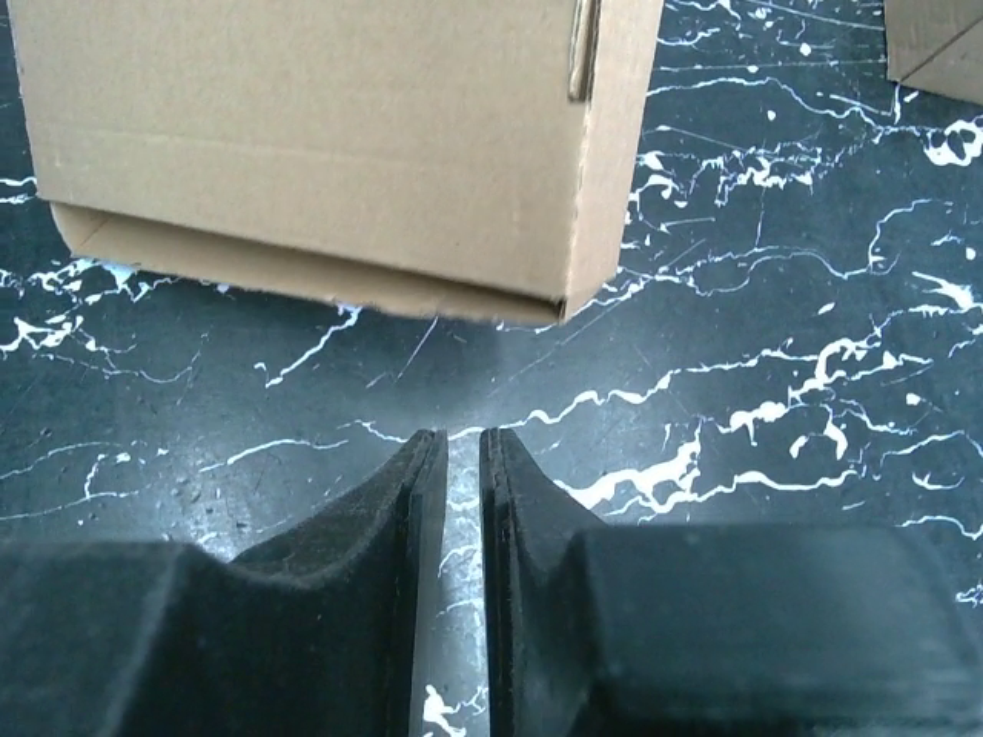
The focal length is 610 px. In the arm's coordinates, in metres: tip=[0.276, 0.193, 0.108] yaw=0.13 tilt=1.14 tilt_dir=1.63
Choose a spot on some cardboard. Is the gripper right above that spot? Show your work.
Cardboard: pixel (407, 157)
Going straight down, the gripper lands at: (426, 474)
Offset right in the image ≈ -0.016 m
Offset up in the image ≈ 0.064 m
Image right, in the arm's axes = (cos(yaw), sin(yaw)) = (cos(0.13), sin(0.13)) = (0.992, 0.130)
Image up, in the arm's axes = (-sin(yaw), cos(yaw)) = (-0.130, 0.992)
Move = offset right · image right + offset up · image up = -0.016 · (0.992, 0.130) + 0.064 · (-0.130, 0.992) = (-0.024, 0.061) m
Goal = tip + move = (0.276, 0.193) + (-0.024, 0.061) = (0.252, 0.254) m
Length of the move = √((-0.024)² + 0.061²) = 0.066 m
Lined up (within 0.02 m)? 0.066 ≥ 0.02, so no
